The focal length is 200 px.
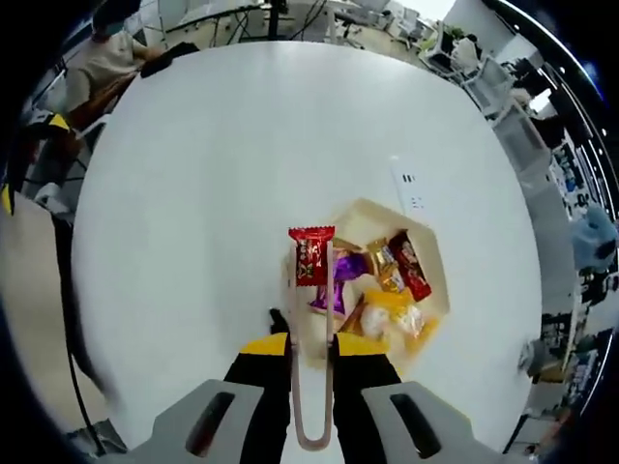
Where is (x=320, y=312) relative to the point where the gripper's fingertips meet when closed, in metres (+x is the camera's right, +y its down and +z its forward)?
(-0.003, 0.026, 0.084)

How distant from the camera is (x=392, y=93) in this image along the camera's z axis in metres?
0.352

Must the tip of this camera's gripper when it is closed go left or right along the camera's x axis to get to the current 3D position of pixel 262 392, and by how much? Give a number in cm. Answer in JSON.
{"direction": "left", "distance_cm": 2.8}

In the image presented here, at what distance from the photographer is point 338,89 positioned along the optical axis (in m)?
0.320

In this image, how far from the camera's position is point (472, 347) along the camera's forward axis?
0.794 feet

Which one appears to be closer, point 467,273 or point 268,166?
point 268,166

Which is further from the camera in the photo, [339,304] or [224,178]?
[224,178]

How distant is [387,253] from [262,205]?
16.0cm

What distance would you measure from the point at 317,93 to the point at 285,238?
27.8 centimetres

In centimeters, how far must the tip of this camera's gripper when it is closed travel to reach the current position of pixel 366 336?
9.0

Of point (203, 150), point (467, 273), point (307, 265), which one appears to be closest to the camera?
point (307, 265)

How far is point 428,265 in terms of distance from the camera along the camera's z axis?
0.237m

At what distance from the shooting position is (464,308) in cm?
25.5

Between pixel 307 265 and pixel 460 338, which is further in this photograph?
pixel 460 338

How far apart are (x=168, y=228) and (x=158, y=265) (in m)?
0.048

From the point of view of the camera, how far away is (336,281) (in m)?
0.202

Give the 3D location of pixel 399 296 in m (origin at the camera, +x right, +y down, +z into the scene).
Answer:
(0.101, 0.068, 0.216)

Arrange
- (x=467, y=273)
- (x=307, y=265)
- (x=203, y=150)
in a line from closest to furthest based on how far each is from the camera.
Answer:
(x=307, y=265), (x=203, y=150), (x=467, y=273)

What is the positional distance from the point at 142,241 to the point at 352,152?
1.048 feet

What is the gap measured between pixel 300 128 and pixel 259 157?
81 mm

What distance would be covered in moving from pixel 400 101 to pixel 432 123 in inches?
3.49

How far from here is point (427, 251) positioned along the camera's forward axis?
0.777 ft

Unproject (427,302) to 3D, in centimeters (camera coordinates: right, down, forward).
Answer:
(15.1, 8.5, 23.2)

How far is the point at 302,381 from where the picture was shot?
195 millimetres

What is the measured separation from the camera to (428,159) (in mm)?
313

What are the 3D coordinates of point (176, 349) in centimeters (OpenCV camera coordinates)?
(-16.2, 13.2, 17.6)

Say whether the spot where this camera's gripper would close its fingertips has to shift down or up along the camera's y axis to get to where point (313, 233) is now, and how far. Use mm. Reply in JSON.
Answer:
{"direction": "up", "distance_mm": 58}
